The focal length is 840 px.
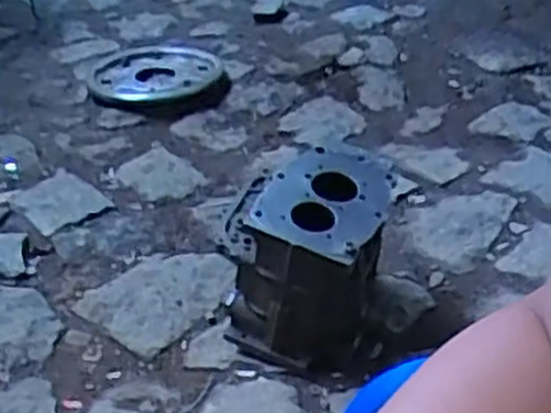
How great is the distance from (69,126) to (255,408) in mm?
780

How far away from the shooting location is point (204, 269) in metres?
1.35

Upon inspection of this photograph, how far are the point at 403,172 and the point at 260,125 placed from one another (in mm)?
336

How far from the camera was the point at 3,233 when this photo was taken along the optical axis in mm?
1420

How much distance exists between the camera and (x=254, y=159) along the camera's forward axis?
1636mm

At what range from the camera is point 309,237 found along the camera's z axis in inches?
42.86

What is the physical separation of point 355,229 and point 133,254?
444 mm

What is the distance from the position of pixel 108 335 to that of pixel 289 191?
35.3 cm

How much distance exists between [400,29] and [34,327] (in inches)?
48.63

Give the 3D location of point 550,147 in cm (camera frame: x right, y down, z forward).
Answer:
(53.4, -11.5, 162.1)

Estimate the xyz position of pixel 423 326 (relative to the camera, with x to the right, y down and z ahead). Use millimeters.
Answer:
(223, 181, 1251)

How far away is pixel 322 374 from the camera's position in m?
1.19

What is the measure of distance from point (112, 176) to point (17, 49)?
49.8 centimetres

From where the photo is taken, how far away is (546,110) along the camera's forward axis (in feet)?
5.73

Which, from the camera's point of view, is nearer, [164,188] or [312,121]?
[164,188]

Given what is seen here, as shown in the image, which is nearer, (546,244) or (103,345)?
(103,345)

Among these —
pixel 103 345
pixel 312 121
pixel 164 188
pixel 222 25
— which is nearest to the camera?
pixel 103 345

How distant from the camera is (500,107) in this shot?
176.1 cm

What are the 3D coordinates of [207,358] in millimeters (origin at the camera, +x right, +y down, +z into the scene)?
(-98, 218, 1207)

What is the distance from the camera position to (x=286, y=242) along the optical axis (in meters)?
1.07

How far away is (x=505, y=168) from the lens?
157.8cm

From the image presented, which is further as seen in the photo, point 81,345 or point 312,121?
point 312,121

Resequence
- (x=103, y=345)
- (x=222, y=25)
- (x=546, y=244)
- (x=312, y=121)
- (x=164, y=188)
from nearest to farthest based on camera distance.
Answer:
(x=103, y=345)
(x=546, y=244)
(x=164, y=188)
(x=312, y=121)
(x=222, y=25)
